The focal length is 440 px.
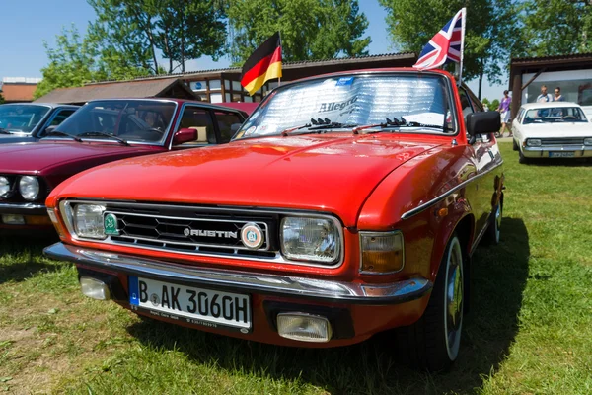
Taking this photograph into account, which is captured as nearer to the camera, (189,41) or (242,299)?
(242,299)

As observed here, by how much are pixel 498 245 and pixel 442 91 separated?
211 cm

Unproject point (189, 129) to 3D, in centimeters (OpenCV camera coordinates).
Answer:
(-106, -68, 441)

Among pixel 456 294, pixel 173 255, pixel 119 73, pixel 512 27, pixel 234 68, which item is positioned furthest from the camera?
pixel 512 27

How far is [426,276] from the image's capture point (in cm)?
171

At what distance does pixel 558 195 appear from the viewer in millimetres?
6711

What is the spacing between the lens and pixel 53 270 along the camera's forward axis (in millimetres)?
3564

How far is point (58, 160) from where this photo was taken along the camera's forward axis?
139 inches

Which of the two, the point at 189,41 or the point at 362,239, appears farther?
the point at 189,41

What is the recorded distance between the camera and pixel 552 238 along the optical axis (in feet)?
14.4

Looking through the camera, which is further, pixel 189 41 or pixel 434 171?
pixel 189 41

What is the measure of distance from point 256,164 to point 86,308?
5.87 ft

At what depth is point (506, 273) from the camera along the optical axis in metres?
3.44

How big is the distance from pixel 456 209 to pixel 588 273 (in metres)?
2.06

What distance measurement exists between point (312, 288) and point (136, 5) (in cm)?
4316

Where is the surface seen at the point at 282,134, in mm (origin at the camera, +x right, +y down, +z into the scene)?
(-88, -413, 2898)

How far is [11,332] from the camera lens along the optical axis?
2609 millimetres

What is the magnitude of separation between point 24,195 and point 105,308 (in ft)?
4.20

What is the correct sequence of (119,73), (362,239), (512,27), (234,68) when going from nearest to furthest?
(362,239) → (234,68) → (119,73) → (512,27)

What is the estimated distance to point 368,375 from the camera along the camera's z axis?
6.56ft

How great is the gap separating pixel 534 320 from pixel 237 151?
199 cm

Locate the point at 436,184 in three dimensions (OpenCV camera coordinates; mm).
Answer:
(582, -55, 1819)

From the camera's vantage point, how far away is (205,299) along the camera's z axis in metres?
1.83
